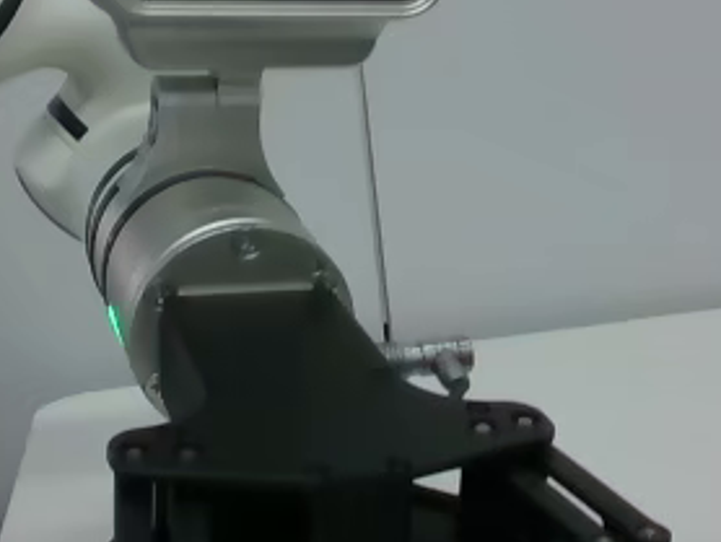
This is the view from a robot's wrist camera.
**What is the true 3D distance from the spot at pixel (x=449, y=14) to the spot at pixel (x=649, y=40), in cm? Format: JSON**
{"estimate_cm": 10.6}

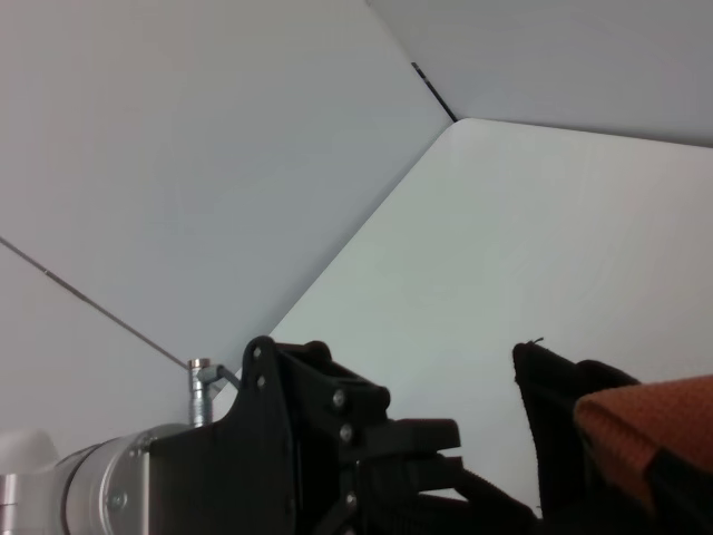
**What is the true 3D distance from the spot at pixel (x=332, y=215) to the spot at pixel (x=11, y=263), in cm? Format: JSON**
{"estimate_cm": 31.3}

